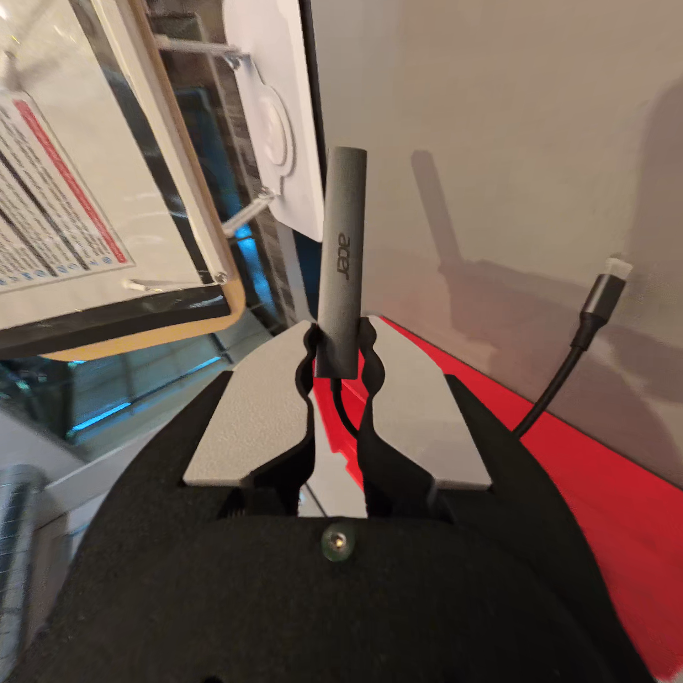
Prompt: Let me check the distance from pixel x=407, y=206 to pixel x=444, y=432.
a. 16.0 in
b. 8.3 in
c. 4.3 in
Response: b. 8.3 in

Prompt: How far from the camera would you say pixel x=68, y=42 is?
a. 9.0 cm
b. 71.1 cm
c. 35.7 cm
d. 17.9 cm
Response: d. 17.9 cm

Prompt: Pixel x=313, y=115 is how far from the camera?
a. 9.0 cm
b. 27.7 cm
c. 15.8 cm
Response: b. 27.7 cm

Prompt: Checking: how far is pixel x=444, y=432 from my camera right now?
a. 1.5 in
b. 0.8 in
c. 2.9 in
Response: c. 2.9 in

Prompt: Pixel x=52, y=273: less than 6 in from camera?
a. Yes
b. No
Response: b. No

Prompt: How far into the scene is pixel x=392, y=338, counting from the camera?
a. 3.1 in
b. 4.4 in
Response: b. 4.4 in

